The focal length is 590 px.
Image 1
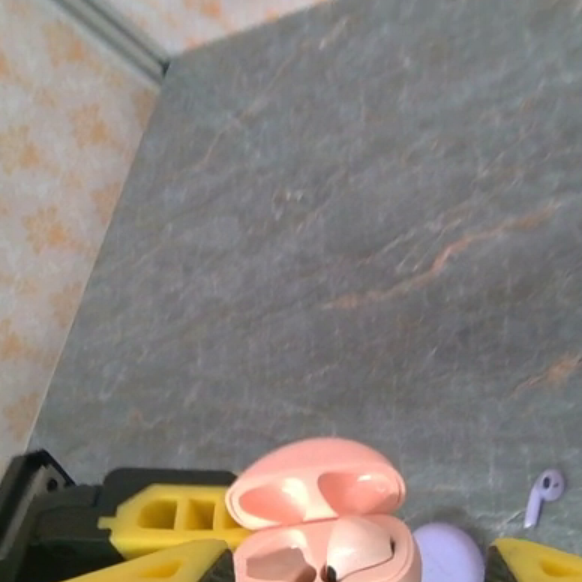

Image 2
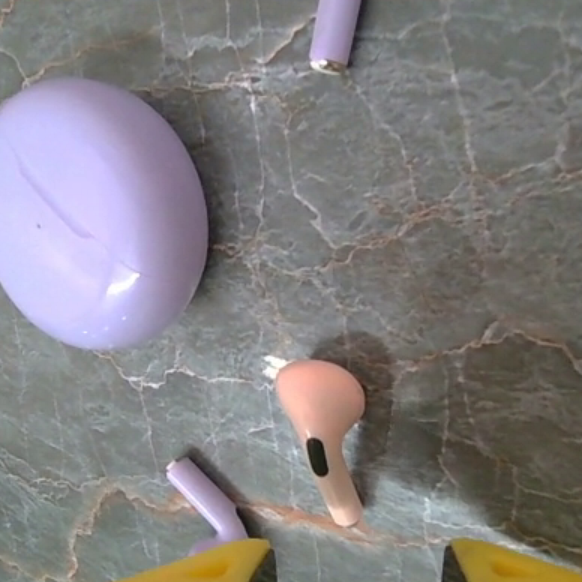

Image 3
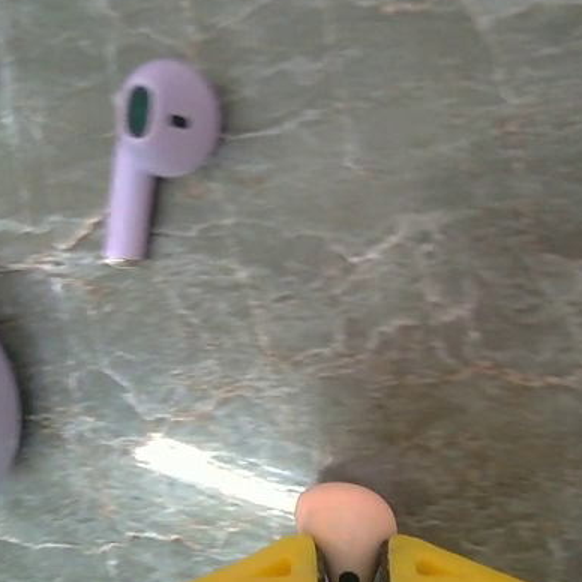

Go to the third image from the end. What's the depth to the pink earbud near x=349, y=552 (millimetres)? 142 millimeters
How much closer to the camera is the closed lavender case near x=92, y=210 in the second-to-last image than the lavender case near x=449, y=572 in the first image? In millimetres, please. 204 millimeters
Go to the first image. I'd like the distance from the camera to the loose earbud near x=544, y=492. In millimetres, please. 296 millimeters
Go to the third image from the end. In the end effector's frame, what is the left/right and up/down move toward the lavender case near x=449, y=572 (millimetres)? 47 millimeters to the right, then 165 millimeters down
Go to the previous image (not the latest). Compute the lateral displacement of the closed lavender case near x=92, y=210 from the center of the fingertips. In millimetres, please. 45 millimeters to the left
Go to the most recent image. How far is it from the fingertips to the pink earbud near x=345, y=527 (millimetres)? 7 millimeters
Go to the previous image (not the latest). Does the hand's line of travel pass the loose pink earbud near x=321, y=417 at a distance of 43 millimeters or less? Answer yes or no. yes
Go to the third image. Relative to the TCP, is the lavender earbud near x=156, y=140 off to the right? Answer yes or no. no
